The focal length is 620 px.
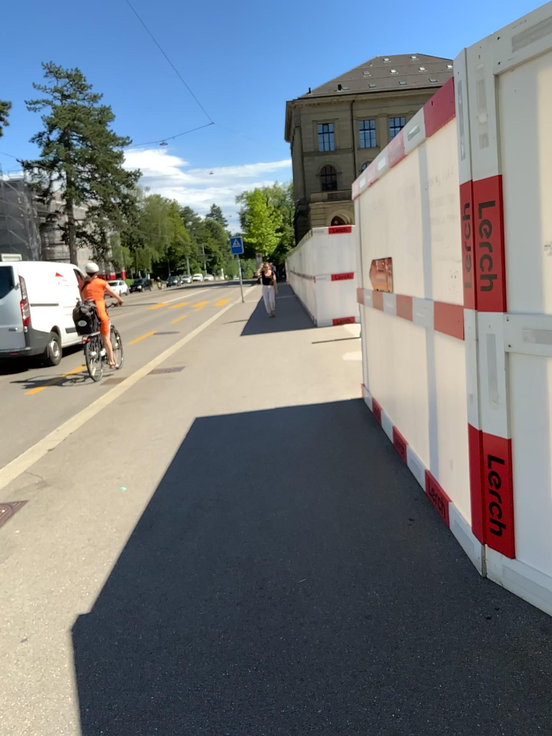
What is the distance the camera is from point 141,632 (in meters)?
2.46

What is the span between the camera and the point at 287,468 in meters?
4.30

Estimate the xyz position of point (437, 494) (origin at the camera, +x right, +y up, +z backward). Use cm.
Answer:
(88, -71, -340)

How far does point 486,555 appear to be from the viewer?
2639 millimetres

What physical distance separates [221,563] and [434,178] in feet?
7.08

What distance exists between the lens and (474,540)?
274 centimetres

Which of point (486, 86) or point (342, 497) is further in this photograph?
point (342, 497)

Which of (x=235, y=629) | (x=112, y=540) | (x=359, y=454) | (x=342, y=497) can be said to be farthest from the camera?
(x=359, y=454)

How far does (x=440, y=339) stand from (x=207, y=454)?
236 centimetres

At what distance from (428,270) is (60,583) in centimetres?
239

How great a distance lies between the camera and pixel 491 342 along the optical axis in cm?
242

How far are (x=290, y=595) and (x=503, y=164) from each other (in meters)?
1.91

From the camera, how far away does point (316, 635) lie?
91.5 inches

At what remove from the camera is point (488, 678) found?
2.01m

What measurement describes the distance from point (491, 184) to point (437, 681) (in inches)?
69.0

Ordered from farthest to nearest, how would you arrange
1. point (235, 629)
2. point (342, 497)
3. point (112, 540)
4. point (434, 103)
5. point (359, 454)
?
point (359, 454), point (342, 497), point (112, 540), point (434, 103), point (235, 629)

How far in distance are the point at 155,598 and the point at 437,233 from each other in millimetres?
2158

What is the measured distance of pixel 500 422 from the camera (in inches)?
95.7

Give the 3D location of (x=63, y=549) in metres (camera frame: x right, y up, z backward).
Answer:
(-1.15, -0.98, -3.31)

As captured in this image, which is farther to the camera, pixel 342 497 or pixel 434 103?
pixel 342 497

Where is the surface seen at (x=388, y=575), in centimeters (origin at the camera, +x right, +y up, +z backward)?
(49, -92, -272)

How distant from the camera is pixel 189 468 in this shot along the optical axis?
448cm

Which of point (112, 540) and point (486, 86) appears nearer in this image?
point (486, 86)
